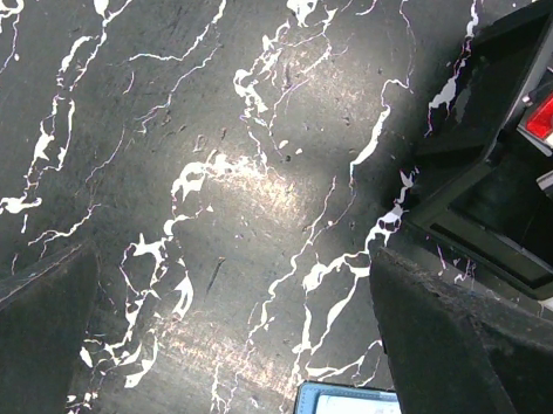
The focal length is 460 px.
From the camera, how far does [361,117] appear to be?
0.322 metres

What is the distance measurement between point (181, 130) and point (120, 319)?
12.5 cm

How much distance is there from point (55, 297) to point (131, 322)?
0.588ft

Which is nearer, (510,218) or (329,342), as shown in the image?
(329,342)

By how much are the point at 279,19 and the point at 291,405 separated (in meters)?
0.259

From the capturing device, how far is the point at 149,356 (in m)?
0.285

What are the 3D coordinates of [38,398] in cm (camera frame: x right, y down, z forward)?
(-5.6, 4.5, 10.3)

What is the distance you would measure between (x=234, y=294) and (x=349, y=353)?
0.302ft

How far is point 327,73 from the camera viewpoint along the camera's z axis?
315mm

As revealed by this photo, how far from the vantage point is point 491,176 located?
0.348 m

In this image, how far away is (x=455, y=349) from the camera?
9.4 centimetres

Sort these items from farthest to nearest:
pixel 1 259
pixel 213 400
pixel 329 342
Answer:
pixel 329 342
pixel 213 400
pixel 1 259

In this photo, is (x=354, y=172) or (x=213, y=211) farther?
(x=354, y=172)

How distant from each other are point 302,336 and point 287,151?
4.91 inches

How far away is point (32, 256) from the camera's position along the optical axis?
0.265 metres

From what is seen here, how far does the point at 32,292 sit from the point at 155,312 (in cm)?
19.4

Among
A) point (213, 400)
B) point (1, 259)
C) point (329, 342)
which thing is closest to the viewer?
point (1, 259)

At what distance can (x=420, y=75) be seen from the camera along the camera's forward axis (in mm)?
334

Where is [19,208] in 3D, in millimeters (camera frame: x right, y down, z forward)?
(-154, 1, 263)

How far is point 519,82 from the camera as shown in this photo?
0.263 meters

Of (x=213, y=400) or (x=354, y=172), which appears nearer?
(x=213, y=400)

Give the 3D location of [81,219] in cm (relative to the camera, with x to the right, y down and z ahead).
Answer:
(-11.9, 0.8, 27.2)

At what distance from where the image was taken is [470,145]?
0.272 meters
